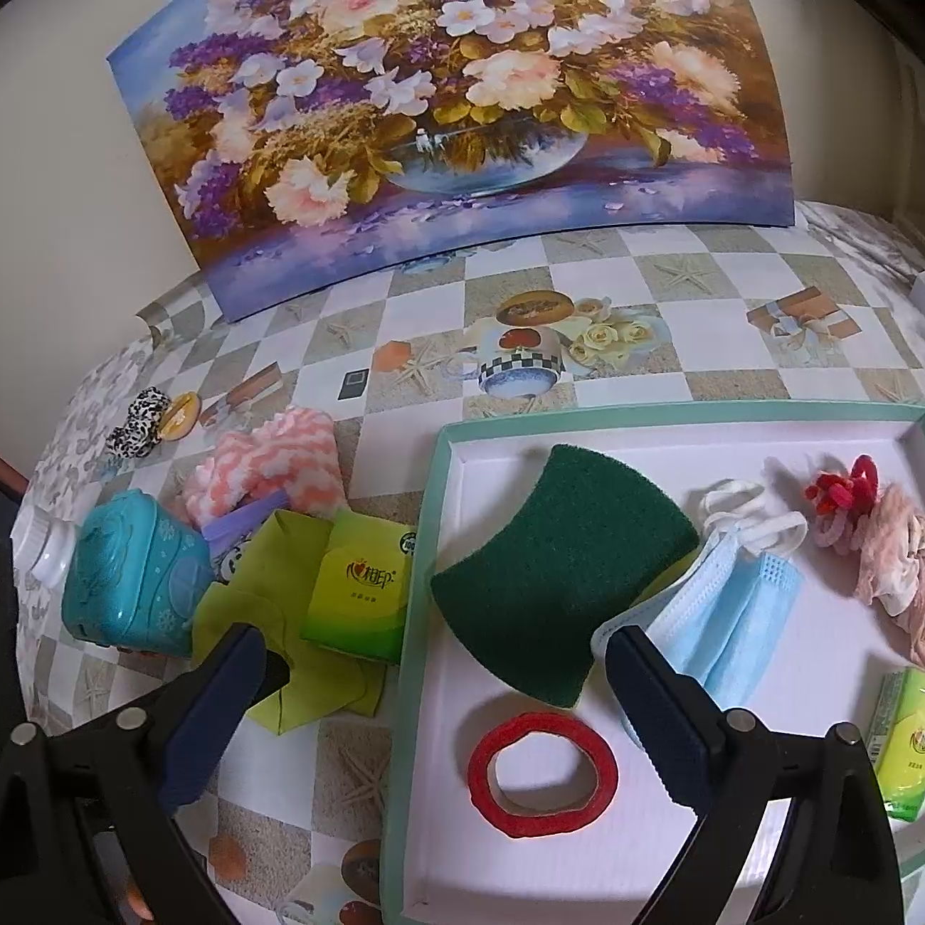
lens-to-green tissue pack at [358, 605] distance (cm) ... 18.2
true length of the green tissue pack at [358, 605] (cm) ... 6.2
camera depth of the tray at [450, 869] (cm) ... 13.9
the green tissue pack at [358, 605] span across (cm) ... 4.1
